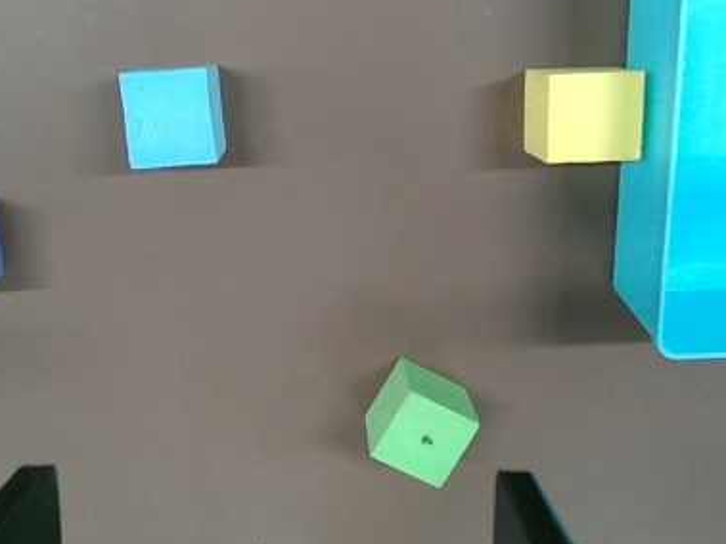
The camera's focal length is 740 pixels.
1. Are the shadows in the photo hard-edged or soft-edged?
The shadows are mostly soft-edged and blurry.
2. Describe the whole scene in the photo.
A few coloured blocks sit spread out on a plain grey-brown surface, with a bright blue container at the right edge. Two dark gripper fingers poke in at the bottom of the view.
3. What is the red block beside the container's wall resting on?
That block is yellow, not red; it's on the grey-brown surface.
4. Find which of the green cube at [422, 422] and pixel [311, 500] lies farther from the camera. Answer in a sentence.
Pixel [311, 500] is the farther one.
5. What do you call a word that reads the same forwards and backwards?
A palindrome
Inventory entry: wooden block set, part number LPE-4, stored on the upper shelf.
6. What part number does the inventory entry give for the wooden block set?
LPE-4
